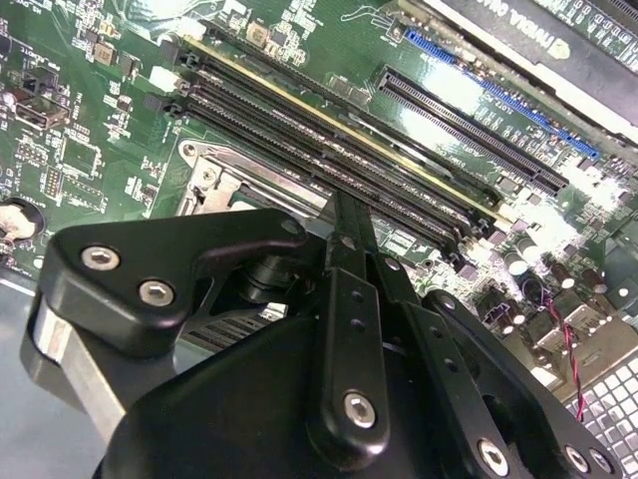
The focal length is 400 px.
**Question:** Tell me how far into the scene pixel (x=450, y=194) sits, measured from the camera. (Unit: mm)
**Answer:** 177 millimetres

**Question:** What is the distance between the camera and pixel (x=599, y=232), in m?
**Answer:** 0.183 metres

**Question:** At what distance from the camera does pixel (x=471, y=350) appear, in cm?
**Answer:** 10.7 centimetres

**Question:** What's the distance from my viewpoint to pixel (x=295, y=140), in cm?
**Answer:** 16.9 centimetres

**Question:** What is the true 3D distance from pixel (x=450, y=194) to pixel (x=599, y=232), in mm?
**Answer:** 75 millimetres

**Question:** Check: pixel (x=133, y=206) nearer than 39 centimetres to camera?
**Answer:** yep

